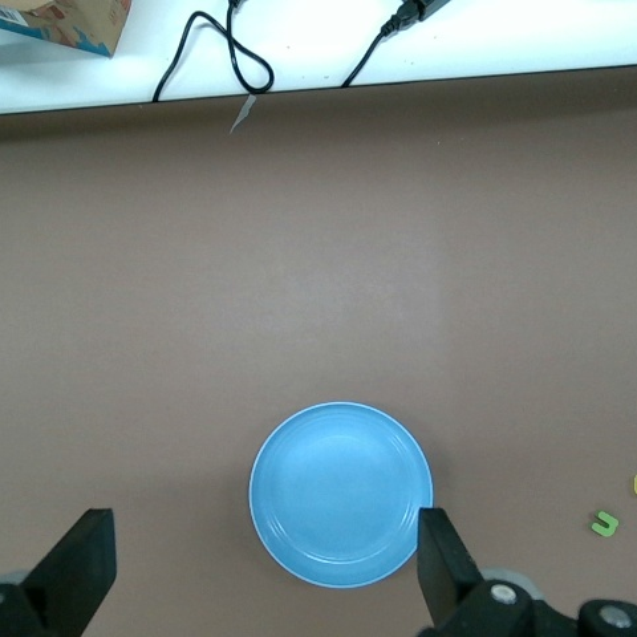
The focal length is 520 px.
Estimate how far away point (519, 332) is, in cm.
58.8
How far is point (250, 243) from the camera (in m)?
0.603
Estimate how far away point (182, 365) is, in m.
0.593
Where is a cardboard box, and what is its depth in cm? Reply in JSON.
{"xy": [88, 25], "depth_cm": 57.2}
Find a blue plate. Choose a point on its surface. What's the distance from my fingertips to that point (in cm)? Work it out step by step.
Where the fingertips would meet: pixel (267, 519), depth ≈ 16.4 cm
Blue plate: pixel (341, 478), depth ≈ 57.3 cm
Ahead = object depth - fingertip depth = 57.3 - 16.4 = 40.9 cm
Right of the fingertips ≈ 5.7 cm
Down from the fingertips ≈ 10.9 cm
Total distance = sqrt(ahead^2 + right^2 + down^2) = sqrt(40.9^2 + 5.7^2 + 10.9^2) = 42.7 cm
